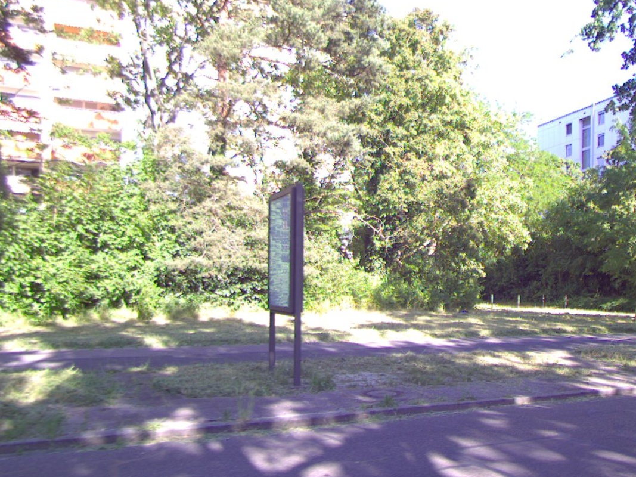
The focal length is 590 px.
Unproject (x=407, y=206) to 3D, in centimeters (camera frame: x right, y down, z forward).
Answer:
(449, -154, 2915)

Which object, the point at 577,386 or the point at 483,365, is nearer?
the point at 577,386

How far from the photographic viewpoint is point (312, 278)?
21038mm

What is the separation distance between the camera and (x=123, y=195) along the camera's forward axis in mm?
20498

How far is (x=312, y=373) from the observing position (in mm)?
9146

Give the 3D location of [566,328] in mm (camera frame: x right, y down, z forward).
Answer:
(7945, 2753, 17887)

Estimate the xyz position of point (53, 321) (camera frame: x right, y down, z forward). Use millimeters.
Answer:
(-7728, 2373, 18284)

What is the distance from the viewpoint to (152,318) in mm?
18754

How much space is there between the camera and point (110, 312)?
19704 millimetres

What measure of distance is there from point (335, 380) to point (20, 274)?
41.1ft

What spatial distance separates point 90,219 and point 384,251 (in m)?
15.5

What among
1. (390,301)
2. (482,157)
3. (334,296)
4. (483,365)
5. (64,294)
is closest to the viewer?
(483,365)

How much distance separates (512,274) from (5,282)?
3964cm

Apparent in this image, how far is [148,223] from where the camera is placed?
21.1 meters

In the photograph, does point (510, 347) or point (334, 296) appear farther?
point (334, 296)

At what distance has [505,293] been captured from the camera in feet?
161

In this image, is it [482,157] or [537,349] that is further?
[482,157]

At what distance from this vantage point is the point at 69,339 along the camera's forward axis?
44.3 ft

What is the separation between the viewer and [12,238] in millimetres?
18870

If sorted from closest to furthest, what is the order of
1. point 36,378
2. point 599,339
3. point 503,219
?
point 36,378, point 599,339, point 503,219

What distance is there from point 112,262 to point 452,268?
1818 cm

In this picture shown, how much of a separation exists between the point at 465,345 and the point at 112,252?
12005 millimetres

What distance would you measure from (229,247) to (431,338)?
25.8 feet
